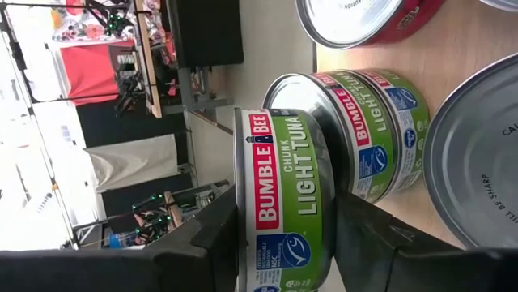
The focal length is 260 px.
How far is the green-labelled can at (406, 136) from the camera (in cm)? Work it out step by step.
Actual span ≈ 6.3 cm
Endpoints: (384, 69), (419, 175)
Span in the image = sqrt((419 - 384)^2 + (175 - 69)^2) = 112 px
Distance from the camera = focal length * actual span / span in the image = 260 * 6.3 / 112 = 14.6 cm
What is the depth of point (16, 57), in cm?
334.8
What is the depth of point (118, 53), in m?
3.222
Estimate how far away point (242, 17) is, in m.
2.313
